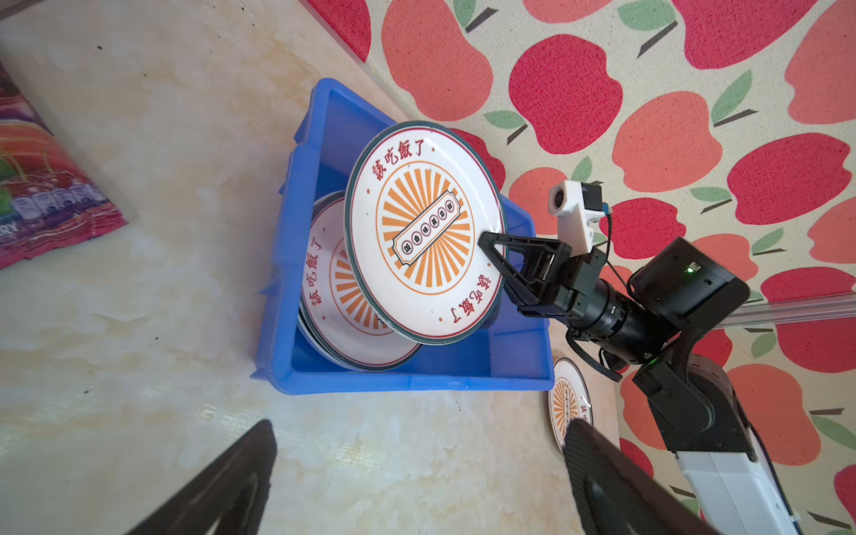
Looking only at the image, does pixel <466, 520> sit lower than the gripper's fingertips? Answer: yes
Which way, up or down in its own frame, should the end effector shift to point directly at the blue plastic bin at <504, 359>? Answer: down
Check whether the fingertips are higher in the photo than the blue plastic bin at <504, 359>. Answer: no
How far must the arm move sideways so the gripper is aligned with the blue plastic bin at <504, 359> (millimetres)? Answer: right 128 millimetres
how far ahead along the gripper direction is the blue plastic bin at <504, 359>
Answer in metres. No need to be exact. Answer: about 0.28 metres
